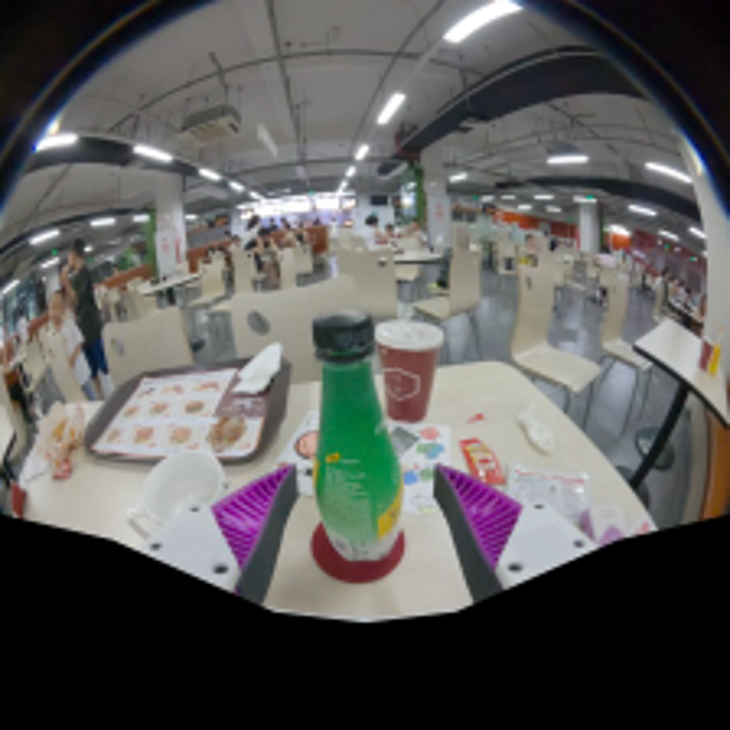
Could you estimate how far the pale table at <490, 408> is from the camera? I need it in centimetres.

about 41.3 cm

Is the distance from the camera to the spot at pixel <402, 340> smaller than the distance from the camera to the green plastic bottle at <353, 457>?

no

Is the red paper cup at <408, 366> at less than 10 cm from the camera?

no

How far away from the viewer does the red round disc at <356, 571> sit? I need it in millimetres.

about 202 mm

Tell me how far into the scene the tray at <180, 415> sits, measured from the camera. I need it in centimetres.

about 40.4 cm

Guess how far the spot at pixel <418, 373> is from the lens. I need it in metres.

about 0.355 m

